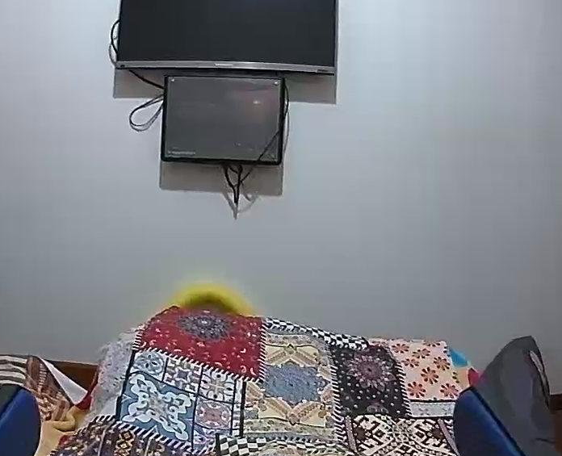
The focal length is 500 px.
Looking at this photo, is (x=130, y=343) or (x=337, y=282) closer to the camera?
(x=130, y=343)

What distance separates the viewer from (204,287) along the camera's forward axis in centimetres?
170.9

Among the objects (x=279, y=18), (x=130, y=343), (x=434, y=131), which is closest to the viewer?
(x=130, y=343)

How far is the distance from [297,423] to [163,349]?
28.4 centimetres

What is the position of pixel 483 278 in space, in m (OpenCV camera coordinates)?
(0.768, 0.186, 1.765)

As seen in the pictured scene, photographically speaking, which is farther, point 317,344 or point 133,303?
point 133,303

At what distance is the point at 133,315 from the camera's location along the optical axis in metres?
1.71

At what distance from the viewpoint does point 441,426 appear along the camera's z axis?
0.83m

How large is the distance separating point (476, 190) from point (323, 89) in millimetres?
661

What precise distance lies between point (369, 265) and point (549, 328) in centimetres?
85.7

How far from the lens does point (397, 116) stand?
167.3 cm

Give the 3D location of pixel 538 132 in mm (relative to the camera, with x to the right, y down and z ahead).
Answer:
(998, -372, 1709)

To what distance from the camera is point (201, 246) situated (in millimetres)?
1691

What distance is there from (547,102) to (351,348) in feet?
4.36

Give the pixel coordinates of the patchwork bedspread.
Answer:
(310, 430)

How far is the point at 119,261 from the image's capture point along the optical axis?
167.9 cm

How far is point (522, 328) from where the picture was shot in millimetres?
1805

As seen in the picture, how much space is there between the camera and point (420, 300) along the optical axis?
5.783 ft
